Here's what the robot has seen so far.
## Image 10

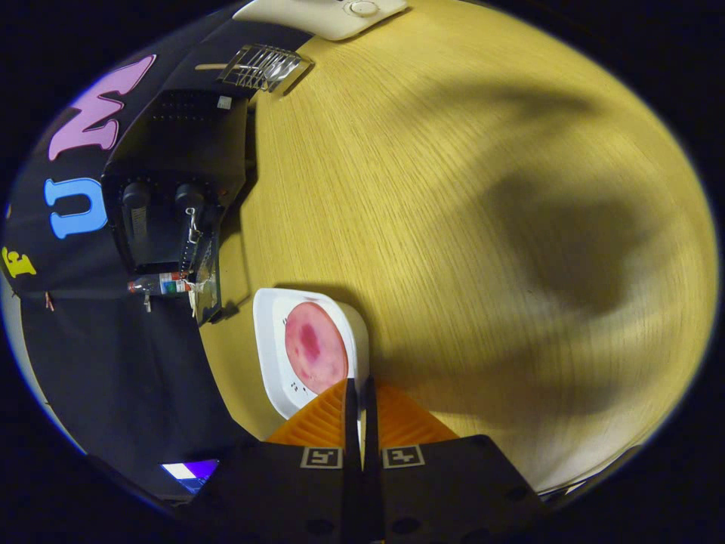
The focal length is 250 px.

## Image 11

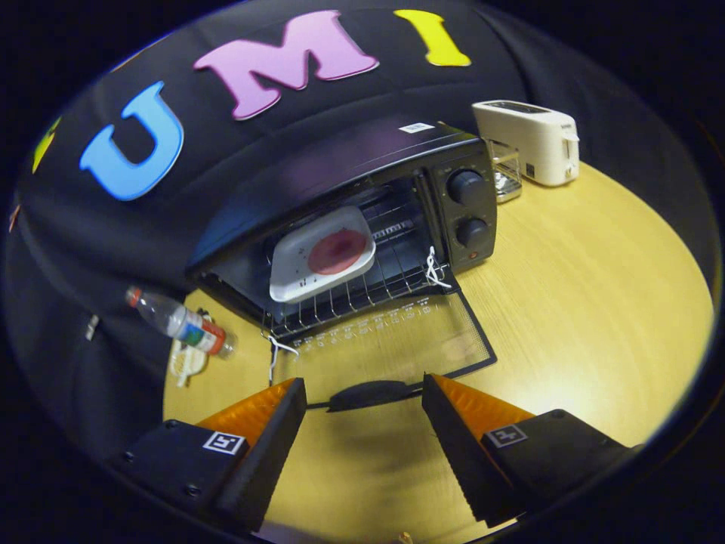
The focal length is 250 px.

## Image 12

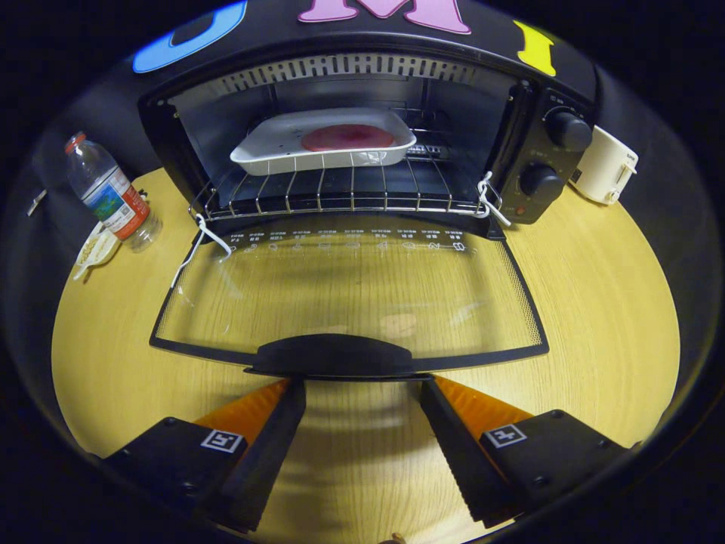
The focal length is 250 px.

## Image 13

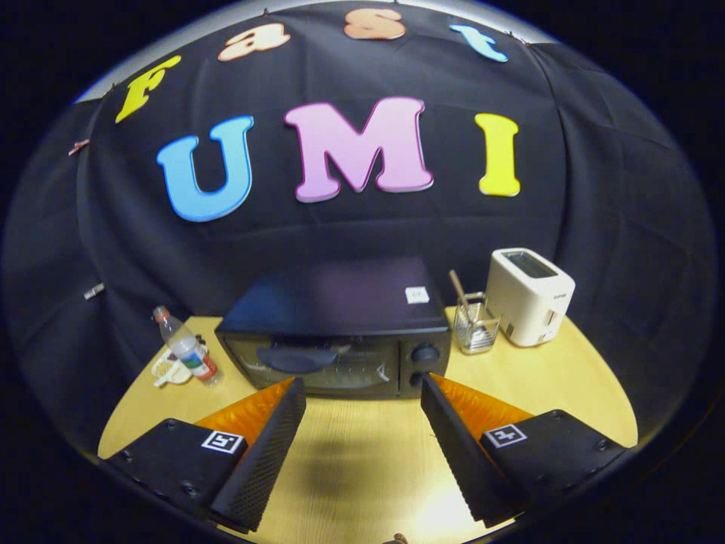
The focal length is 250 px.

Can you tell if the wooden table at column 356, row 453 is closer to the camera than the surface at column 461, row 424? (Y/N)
N
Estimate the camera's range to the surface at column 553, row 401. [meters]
Around 0.274 m
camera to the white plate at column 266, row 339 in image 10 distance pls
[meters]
Around 0.229 m
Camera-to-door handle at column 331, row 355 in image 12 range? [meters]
Around 0.146 m
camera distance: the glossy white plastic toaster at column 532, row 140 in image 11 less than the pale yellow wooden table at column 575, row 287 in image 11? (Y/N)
N
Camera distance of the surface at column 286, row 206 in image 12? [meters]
Around 0.179 m
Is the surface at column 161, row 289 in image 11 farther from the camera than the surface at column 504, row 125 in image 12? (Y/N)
Y
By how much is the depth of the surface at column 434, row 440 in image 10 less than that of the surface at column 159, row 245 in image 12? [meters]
0.148 m
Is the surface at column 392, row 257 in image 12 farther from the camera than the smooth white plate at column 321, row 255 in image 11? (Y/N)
N
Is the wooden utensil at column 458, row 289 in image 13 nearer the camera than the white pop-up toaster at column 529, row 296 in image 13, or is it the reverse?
The white pop-up toaster
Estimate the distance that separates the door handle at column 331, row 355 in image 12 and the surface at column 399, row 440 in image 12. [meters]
Around 0.082 m
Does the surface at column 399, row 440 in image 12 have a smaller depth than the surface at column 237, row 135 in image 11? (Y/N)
Y
